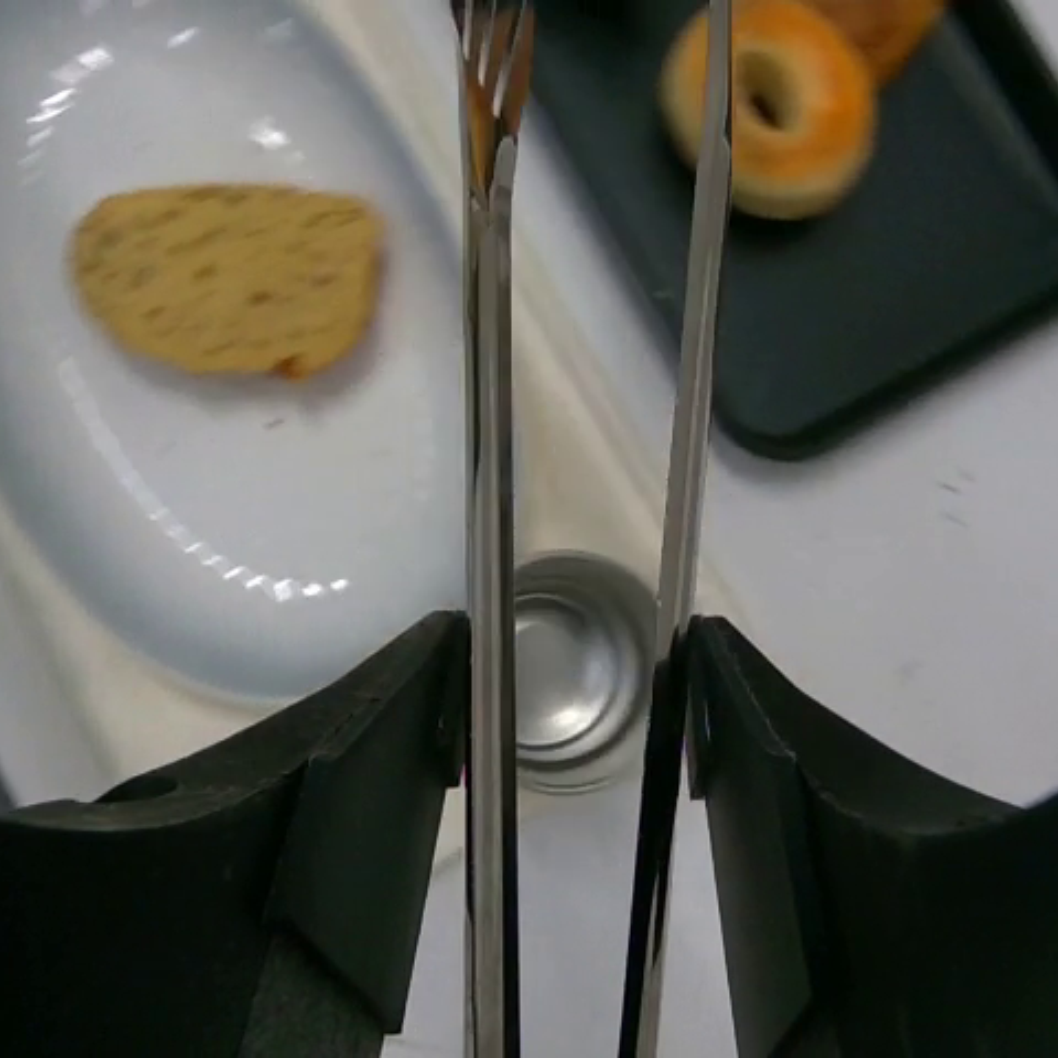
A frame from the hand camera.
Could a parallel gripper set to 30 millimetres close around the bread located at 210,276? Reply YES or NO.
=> NO
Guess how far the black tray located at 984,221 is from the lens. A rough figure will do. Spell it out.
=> four hundred eighteen millimetres
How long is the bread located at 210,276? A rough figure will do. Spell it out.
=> one hundred thirteen millimetres
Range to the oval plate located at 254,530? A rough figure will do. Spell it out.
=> three hundred thirty-eight millimetres
